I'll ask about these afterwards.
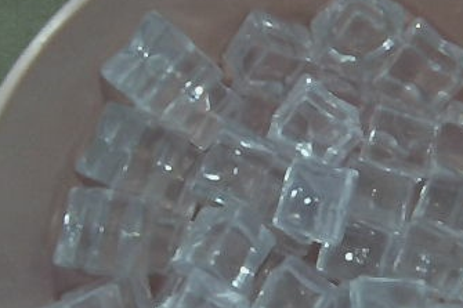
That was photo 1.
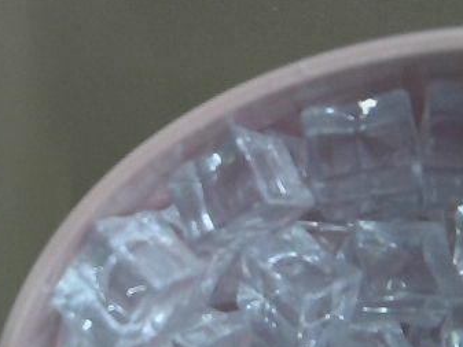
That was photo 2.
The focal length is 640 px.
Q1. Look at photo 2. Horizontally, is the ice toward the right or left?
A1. right

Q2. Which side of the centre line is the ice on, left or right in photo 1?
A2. right

